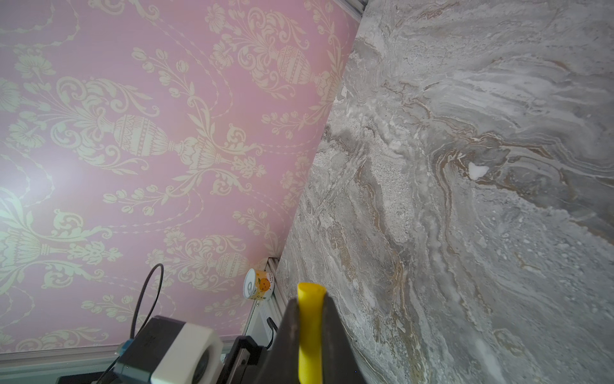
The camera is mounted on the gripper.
> Find the depth of point 209,21.
46.3 centimetres
> Quick one: depth of point 249,79?
53.0 centimetres
> Depth of point 421,69 from the viewer?
34.9 centimetres
> Report the depth value at point 482,295.
22.1 centimetres
> Depth of point 106,188 from the viewer?
47.1 centimetres
> depth of point 130,206
49.9 centimetres
